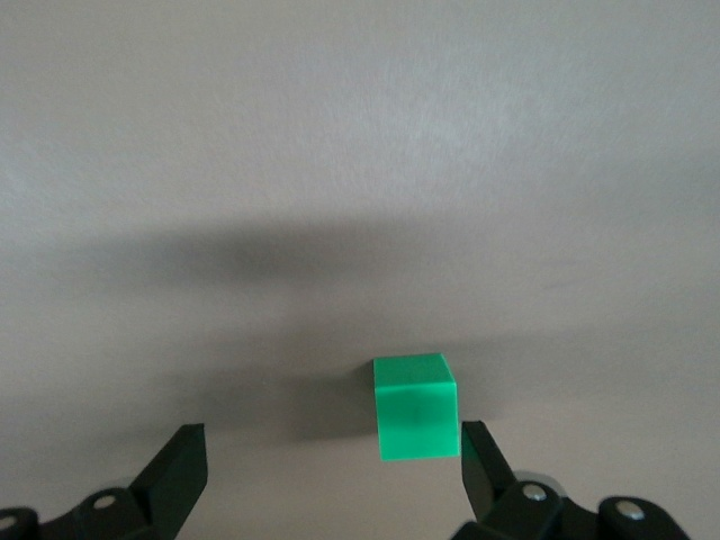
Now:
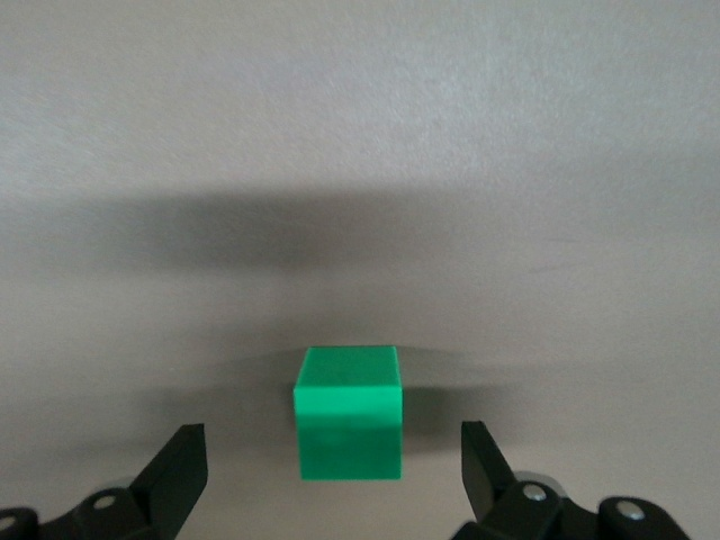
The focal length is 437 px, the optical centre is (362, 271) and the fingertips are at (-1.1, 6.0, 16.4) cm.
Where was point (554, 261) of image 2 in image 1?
[562, 276]
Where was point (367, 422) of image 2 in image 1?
[431, 410]
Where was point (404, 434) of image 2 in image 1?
[458, 418]
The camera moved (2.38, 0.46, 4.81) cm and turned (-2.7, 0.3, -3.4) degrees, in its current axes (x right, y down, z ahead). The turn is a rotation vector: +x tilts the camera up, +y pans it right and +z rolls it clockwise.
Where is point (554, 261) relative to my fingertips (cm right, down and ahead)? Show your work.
Match in image 1: (562, 276)
Lens distortion: small, but there's too little parallax to triangulate reliably
Depth ≈ 15.9 cm
Right of the camera = (x - centre x) * depth / focal length = (554 - 362) * 15.9 / 437 = 7.0 cm
Down from the camera = (y - centre y) * depth / focal length = (261 - 271) * 15.9 / 437 = -0.4 cm
Offset = (right, down, depth) - fingertips = (7.0, -0.4, 15.9) - (-1.1, 6.0, 16.4) = (8.1, -6.4, -0.5) cm
Between the fingers? no
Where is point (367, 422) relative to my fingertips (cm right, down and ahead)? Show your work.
Match in image 1: (431, 410)
Lens distortion: small
With the camera's turn undone = (431, 410) rotated by (2.7, -0.3, 3.4) degrees = (420, 391)
Shift in x = 420 - 367 = 53 px
Pixels from centre = 420 - 362 = 58 px
Depth = (focal length * move right - pixels from centre * move ahead) / shift = (437 * 2.38 - 58 * 4.81) / 53 = (1040.06 - 278.98) / 53 = 761.08 / 53 = 14.4 cm
Right of the camera = (x - centre x) * depth / focal length = (367 - 362) * 14.4 / 437 = 0.2 cm
Down from the camera = (y - centre y) * depth / focal length = (422 - 271) * 14.4 / 437 = 5.0 cm
Offset = (right, down, depth) - fingertips = (0.2, 5.0, 14.4) - (-1.1, 6.0, 16.4) = (1.3, -1.0, -2.0) cm
Between the fingers? maybe
